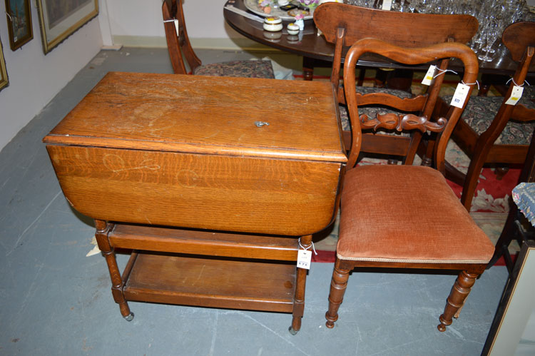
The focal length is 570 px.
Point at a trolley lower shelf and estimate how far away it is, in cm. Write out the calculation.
Position in the image: (210, 281)
Edge pixels: (124, 275), (294, 288)
Size in the image = √((294 - 124)² + (288 - 275)²) = 170 px
Physical size ≈ 50.9 cm
Depth = focal length · physical size / size in the image = 570 · 50.9 / 170 = 170.7 cm
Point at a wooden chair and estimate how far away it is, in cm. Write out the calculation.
Position in the image: (404, 192)
Edge pixels: (398, 47), (441, 329)
Size in the image = √((441 - 398)² + (329 - 47)²) = 285 px
Physical size ≈ 77.0 cm
Depth = focal length · physical size / size in the image = 570 · 77.0 / 285 = 154.0 cm
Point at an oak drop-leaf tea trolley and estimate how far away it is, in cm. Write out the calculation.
Position in the image: (204, 185)
Edge pixels: (50, 155), (334, 209)
Size in the image = √((334 - 50)² + (209 - 155)²) = 289 px
Physical size ≈ 73.7 cm
Depth = focal length · physical size / size in the image = 570 · 73.7 / 289 = 145.4 cm
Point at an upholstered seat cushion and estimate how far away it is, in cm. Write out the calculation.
Position in the image: (406, 217)
Edge pixels: (341, 200), (493, 246)
Size in the image = √((493 - 341)² + (246 - 200)²) = 159 px
Physical size ≈ 42.7 cm
Depth = focal length · physical size / size in the image = 570 · 42.7 / 159 = 153.1 cm
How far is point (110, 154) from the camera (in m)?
1.374
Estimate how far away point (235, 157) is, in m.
1.355
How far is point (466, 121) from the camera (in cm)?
199.4
